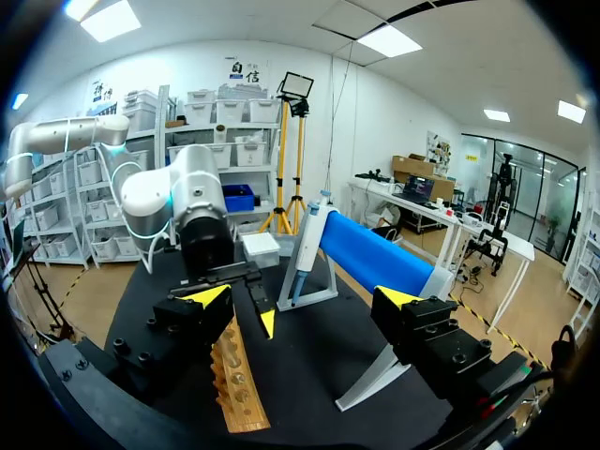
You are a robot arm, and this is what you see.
Query: Camera distance of the pipette located at (302,248)? Answer in a sentence.
Result: The depth is 0.33 m.
Query: What depth does the camera see the spot at pixel (394,120) at? Tell me briefly.
Result: Maybe 2.84 m.
Query: Between the spot at pixel (275,383) and the pipette located at (302,248), how far is it? Tell me briefly.
Result: About 0.26 m apart.
Query: Estimate the distance between the camera and the spot at pixel (275,383). Answer in a sentence.
Result: I'd estimate 0.26 m.
